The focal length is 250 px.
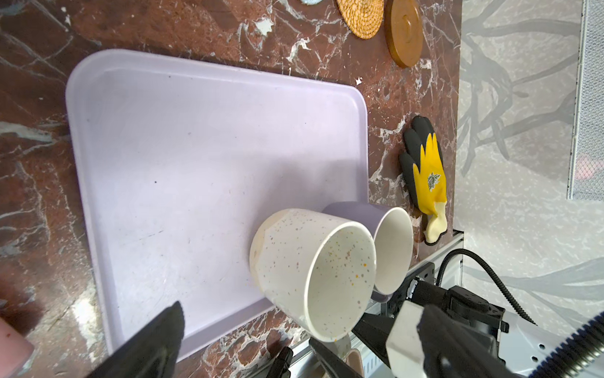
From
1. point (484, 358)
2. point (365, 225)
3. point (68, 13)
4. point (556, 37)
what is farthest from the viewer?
point (556, 37)

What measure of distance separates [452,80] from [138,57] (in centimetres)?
63.4

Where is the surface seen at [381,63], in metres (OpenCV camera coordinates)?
(0.124, -0.182, 0.379)

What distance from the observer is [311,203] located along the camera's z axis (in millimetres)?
302

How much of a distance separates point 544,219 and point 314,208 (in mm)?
604

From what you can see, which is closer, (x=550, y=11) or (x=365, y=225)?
(x=365, y=225)

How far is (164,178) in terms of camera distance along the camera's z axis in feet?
0.637

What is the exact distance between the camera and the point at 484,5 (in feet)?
1.989

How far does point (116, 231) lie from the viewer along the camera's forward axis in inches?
6.94

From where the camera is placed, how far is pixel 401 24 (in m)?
0.395

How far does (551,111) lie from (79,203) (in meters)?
0.812

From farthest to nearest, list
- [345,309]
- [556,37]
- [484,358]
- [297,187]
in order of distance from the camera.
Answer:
[556,37]
[297,187]
[345,309]
[484,358]

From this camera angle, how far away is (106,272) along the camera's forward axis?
17.3cm

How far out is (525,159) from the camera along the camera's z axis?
1.911 feet

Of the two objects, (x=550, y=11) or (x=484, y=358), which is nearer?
(x=484, y=358)

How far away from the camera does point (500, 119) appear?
23.94 inches

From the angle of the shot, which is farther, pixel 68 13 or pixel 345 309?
pixel 345 309

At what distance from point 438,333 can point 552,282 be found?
0.736m

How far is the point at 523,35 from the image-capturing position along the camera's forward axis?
560 mm

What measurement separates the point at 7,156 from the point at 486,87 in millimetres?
829

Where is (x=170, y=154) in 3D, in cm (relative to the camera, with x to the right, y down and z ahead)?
(-10.4, -2.6, 19.5)

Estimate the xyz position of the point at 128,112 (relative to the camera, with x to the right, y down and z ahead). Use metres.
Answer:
(-0.124, -0.051, 0.174)

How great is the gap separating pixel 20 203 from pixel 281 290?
0.174 meters
